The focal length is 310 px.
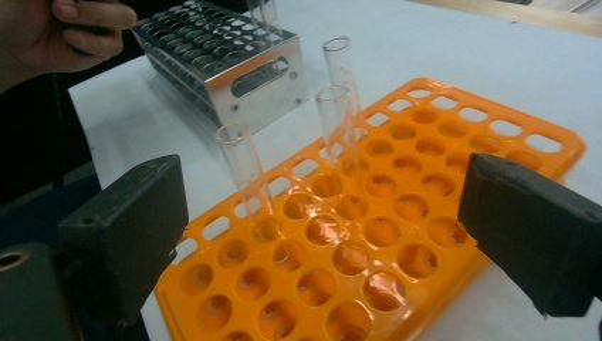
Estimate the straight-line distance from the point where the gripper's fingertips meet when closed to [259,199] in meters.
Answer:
0.053

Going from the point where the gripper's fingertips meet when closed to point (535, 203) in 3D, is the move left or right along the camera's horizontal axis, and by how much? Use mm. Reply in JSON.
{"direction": "right", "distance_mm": 43}

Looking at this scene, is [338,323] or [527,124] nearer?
[338,323]

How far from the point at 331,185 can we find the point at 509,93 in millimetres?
221

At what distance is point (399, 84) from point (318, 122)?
0.102m

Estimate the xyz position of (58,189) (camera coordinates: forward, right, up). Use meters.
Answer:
(0.375, -0.296, -0.024)

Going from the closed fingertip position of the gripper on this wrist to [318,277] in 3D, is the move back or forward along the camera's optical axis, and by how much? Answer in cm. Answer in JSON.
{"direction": "forward", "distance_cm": 4.1}

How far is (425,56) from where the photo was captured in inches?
14.35

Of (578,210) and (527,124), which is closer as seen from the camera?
(578,210)

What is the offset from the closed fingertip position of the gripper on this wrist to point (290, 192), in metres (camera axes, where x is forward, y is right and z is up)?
(0.078, -0.015, -0.007)

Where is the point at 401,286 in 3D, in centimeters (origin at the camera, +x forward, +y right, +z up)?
(14.1, 4.6, -5.3)

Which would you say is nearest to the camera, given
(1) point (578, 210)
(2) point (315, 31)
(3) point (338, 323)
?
(1) point (578, 210)

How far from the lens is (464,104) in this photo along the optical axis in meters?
0.218

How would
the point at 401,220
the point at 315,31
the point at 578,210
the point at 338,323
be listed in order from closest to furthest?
the point at 578,210
the point at 338,323
the point at 401,220
the point at 315,31

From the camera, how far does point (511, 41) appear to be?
35.2 cm

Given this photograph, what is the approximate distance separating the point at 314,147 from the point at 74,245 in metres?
0.166

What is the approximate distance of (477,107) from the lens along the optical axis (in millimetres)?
213

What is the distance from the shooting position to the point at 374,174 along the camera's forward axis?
18.9cm

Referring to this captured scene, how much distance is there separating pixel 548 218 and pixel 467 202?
23 millimetres

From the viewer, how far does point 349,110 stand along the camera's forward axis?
5.39 inches

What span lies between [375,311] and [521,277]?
74 mm

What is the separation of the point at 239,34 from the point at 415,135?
0.211 m

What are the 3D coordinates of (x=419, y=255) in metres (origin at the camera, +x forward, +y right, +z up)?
(0.153, 0.059, -0.042)

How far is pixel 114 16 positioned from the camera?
0.874 ft

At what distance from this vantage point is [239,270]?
6.27 inches

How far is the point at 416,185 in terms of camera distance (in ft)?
0.580

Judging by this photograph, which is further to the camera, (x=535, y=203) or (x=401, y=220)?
(x=401, y=220)
